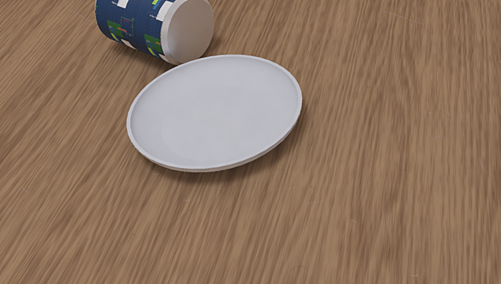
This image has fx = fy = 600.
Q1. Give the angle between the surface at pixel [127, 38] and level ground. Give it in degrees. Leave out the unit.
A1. 81

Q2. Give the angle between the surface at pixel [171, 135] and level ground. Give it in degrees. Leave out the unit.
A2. 0

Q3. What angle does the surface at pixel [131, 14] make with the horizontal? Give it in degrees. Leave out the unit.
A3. 54

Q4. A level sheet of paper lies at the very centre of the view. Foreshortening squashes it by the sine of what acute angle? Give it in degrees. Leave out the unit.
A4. 42

